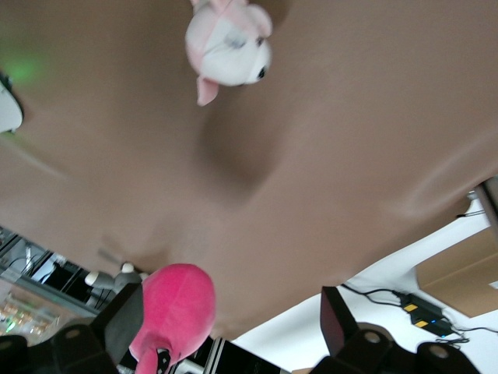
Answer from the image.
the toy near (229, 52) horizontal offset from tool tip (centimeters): left 2
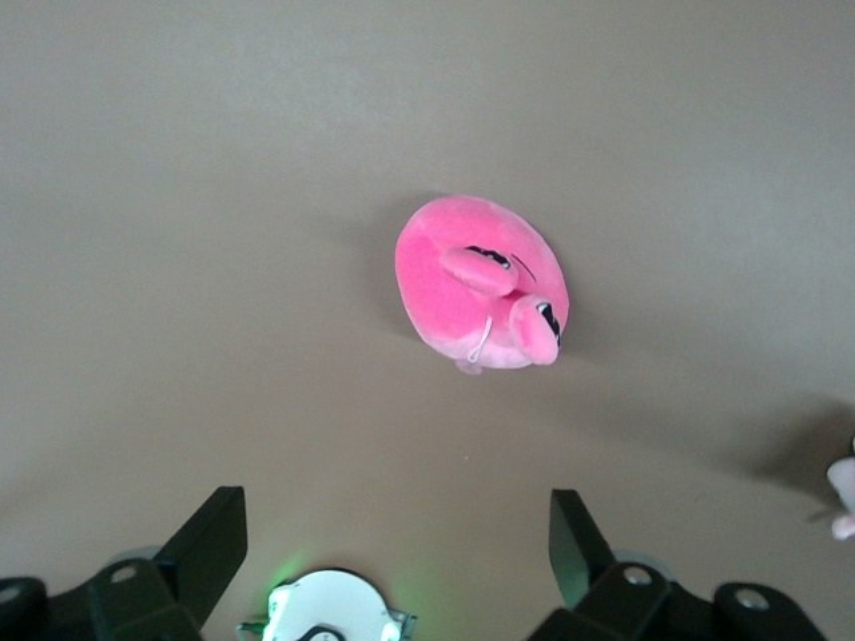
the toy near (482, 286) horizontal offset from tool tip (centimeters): right 5
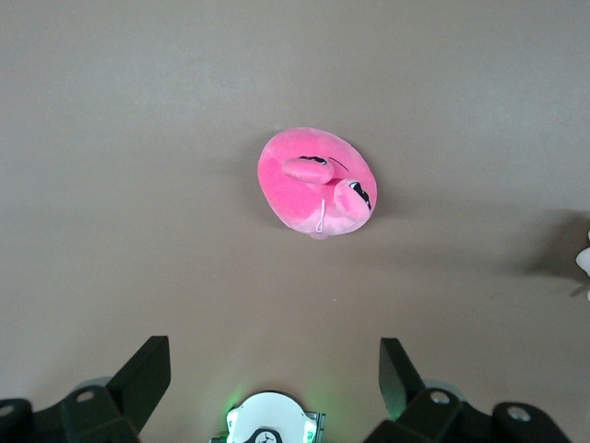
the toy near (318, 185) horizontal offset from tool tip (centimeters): right 4
